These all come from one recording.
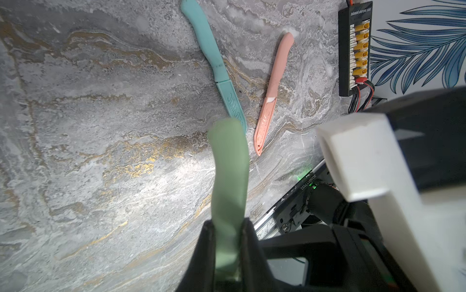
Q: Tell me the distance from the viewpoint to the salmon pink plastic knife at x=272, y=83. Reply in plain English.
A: Looks like 9.1 inches.
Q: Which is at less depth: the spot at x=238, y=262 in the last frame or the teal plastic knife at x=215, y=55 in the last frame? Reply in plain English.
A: The spot at x=238, y=262 in the last frame is closer to the camera.
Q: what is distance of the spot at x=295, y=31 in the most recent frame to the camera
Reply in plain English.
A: I'd say 9.3 inches.
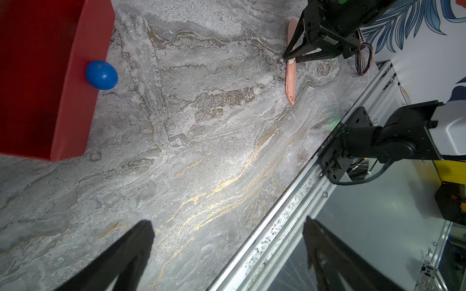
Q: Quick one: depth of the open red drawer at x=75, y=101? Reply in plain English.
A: 6.6 inches or so.
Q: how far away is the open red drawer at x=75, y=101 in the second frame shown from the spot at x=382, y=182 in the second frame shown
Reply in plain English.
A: roughly 25.2 inches
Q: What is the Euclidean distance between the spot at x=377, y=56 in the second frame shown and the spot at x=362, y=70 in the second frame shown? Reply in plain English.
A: Estimated: 6.4 inches.
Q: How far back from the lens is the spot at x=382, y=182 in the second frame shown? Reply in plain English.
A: Somewhere near 17.0 inches.
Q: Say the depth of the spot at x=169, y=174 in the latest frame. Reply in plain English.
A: Close to 9.6 inches.
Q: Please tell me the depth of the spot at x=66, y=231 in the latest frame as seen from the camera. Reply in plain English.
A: I'd estimate 7.8 inches.
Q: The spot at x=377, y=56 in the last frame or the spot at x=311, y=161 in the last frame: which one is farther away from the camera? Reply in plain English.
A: The spot at x=377, y=56 in the last frame, by depth.
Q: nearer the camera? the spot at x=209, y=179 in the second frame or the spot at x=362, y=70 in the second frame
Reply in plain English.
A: Pretty sure it's the spot at x=209, y=179 in the second frame.
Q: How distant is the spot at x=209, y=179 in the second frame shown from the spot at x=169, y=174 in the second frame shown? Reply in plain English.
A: Around 2.4 inches.
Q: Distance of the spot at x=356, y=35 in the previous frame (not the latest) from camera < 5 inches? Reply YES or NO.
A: NO
